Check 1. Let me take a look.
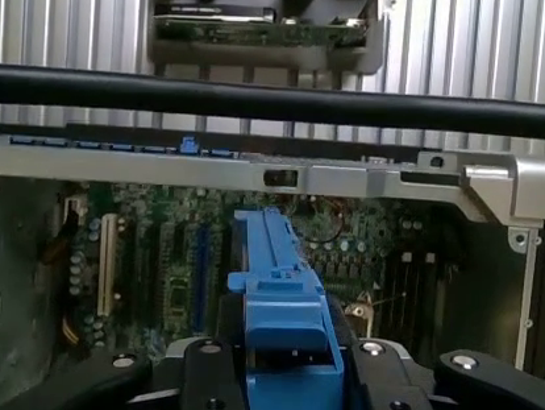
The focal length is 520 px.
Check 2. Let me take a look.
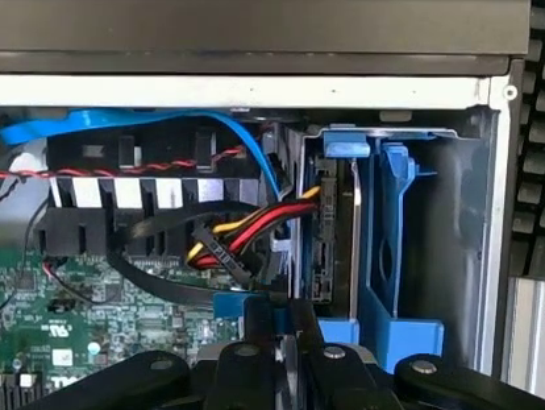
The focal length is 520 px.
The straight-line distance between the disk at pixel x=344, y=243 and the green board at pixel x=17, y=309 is 10in.
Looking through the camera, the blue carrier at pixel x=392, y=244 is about 9in away.
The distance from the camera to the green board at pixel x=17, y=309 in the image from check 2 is 14in.
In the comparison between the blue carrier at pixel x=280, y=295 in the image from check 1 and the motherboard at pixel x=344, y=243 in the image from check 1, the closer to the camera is the blue carrier.
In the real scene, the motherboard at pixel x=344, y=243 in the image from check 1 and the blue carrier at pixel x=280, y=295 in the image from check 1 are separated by 13in, point to point.
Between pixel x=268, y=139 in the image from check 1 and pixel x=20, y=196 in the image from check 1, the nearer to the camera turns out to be pixel x=20, y=196 in the image from check 1.
